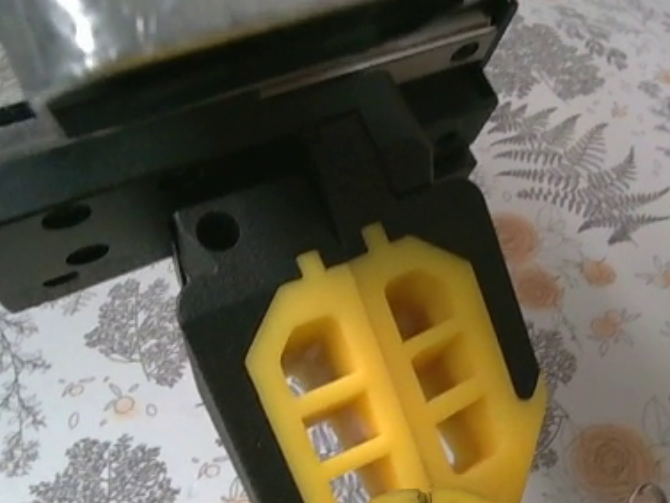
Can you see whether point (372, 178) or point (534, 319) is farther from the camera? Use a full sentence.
Depth comparison of point (372, 178) and point (534, 319): the farther is point (534, 319).

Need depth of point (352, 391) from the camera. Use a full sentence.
Point (352, 391) lies at roughly 4.2 inches from the camera.

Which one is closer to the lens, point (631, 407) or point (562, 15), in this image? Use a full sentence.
Depth-wise, of point (631, 407) and point (562, 15), the nearer is point (631, 407).

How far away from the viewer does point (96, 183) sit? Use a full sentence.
From where the picture was taken, point (96, 183) is about 3.9 inches away.

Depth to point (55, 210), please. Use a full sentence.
Point (55, 210) has a depth from the camera of 4.0 inches.

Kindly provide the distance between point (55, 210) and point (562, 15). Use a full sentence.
Between point (55, 210) and point (562, 15), the distance is 22.3 inches.

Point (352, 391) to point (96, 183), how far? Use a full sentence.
Taking depth into account, point (352, 391) and point (96, 183) are 1.9 inches apart.

